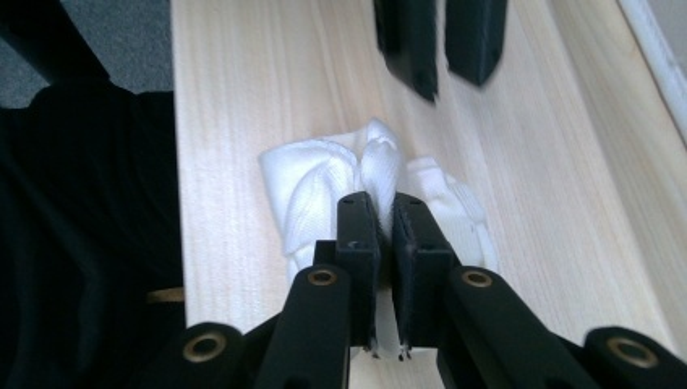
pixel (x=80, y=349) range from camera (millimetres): 214
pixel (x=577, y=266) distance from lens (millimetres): 154
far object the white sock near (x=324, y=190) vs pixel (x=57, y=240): pixel (x=57, y=240)
